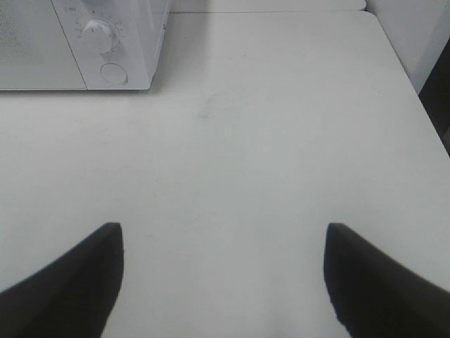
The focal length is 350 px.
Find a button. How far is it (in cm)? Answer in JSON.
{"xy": [113, 72], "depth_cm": 49.3}
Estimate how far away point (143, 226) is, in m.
0.394
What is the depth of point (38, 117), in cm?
50.7
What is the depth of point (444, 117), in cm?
62.6
